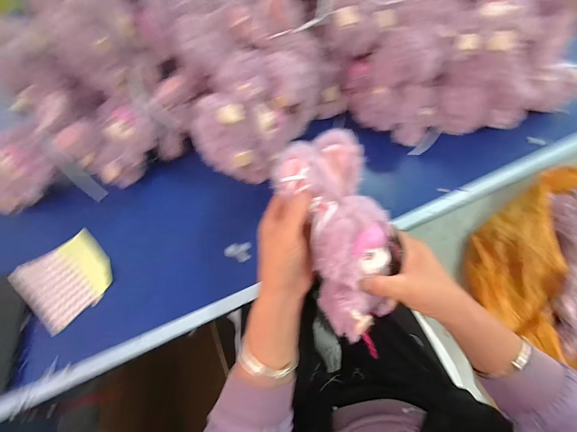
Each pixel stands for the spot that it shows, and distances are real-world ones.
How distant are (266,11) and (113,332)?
50.5cm

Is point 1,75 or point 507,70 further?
point 1,75

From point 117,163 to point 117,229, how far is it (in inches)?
4.30

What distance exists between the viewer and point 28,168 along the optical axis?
437mm

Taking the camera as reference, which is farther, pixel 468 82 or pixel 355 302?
pixel 468 82

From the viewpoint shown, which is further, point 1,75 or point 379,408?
point 1,75

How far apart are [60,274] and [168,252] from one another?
0.494 feet

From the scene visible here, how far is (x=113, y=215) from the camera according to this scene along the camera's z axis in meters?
0.460

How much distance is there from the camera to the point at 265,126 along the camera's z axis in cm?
38.3

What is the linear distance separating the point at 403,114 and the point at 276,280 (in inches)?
13.77

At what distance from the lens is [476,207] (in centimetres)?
89.9

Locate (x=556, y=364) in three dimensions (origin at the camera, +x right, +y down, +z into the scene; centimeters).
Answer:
(28.2, 15.6, 26.5)

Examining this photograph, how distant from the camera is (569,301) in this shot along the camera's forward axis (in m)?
0.689

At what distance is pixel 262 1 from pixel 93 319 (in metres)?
0.508

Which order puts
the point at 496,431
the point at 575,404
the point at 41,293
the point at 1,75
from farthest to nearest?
the point at 1,75 > the point at 41,293 > the point at 496,431 > the point at 575,404

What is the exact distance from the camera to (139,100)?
1.490 ft

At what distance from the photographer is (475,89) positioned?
400 millimetres

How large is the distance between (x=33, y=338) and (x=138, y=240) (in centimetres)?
17.9

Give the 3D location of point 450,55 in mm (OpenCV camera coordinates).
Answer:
(235, -232, 373)

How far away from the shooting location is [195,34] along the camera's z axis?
0.394m

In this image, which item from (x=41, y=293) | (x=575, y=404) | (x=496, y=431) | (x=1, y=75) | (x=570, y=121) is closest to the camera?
(x=575, y=404)

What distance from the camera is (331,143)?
0.297 meters

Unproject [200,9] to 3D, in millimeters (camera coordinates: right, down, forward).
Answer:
(-135, -320, 413)
